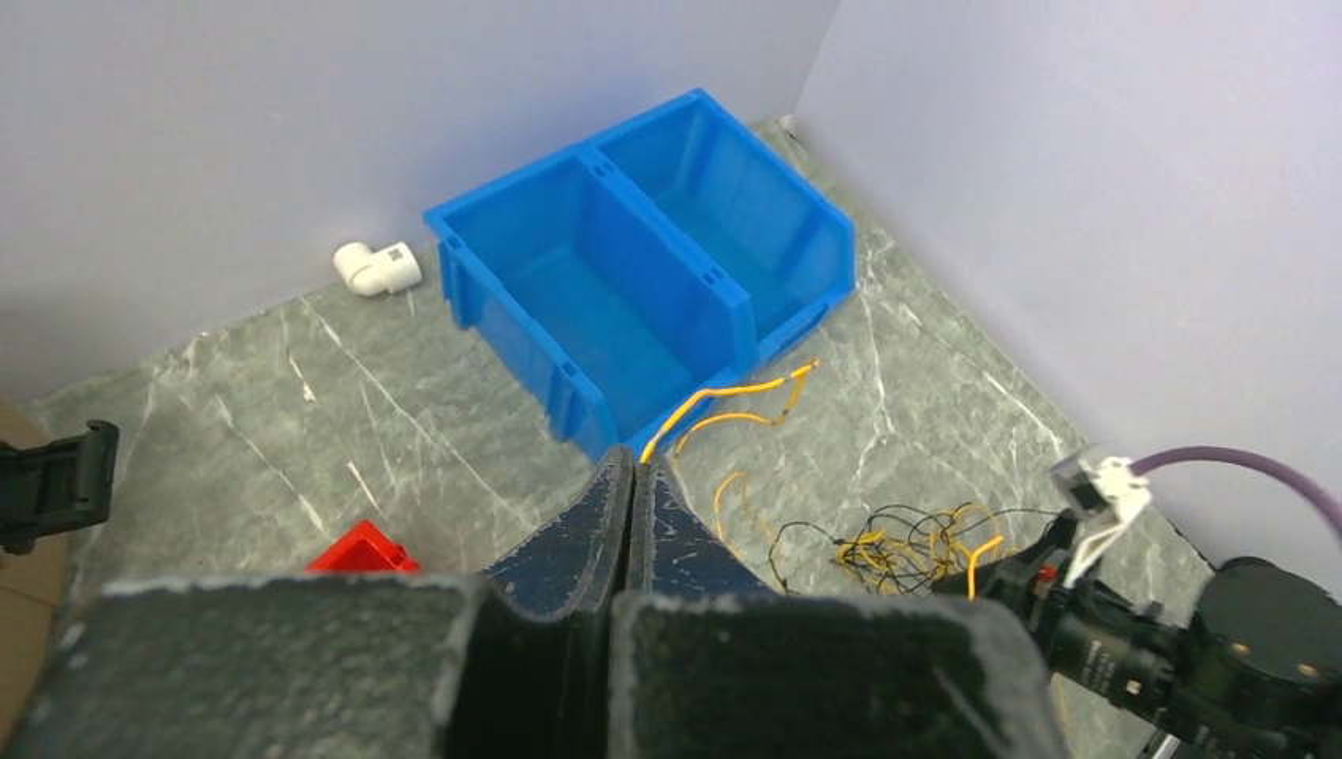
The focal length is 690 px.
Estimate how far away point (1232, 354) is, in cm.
58.8
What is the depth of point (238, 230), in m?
0.506
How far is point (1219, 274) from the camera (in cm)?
56.9
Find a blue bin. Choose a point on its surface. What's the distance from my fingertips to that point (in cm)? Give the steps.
Where the fingertips would meet: at (641, 464), depth: about 14.9 cm
Blue bin: at (649, 253), depth: about 57.8 cm
Ahead = object depth - fingertip depth = 57.8 - 14.9 = 42.9 cm
Right of the fingertips: about -1.1 cm
Down from the fingertips: about -12.7 cm
Straight-line distance = sqrt(ahead^2 + right^2 + down^2) = sqrt(42.9^2 + (-1.1)^2 + (-12.7)^2) = 44.8 cm
